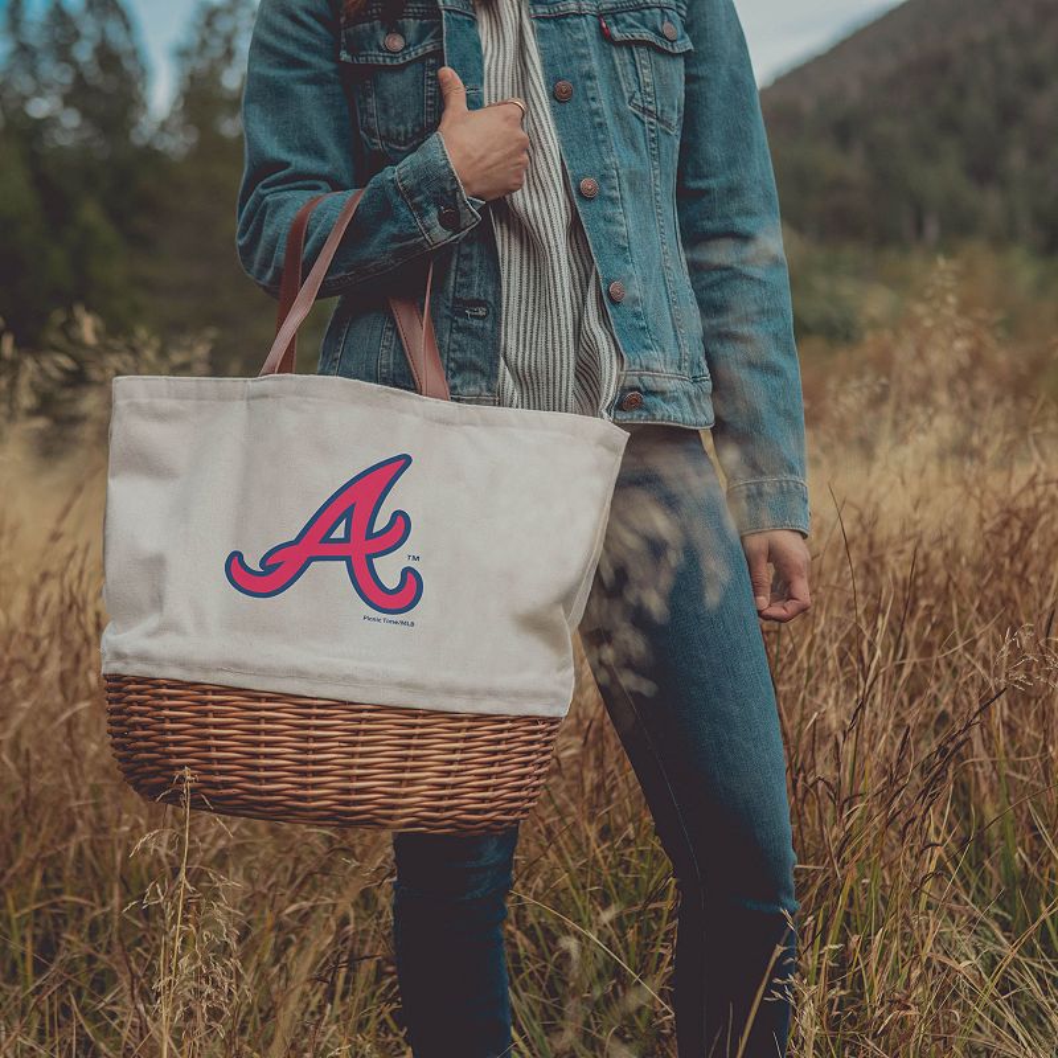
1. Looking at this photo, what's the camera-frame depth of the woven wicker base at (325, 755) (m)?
1.54
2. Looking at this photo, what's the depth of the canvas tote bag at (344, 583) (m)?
1.55
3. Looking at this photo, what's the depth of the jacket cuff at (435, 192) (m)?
1.65
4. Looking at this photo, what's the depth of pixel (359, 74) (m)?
1.77
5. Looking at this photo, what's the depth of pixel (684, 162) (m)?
1.85
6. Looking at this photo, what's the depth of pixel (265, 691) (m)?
1.54
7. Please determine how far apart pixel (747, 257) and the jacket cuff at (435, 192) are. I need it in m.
0.35
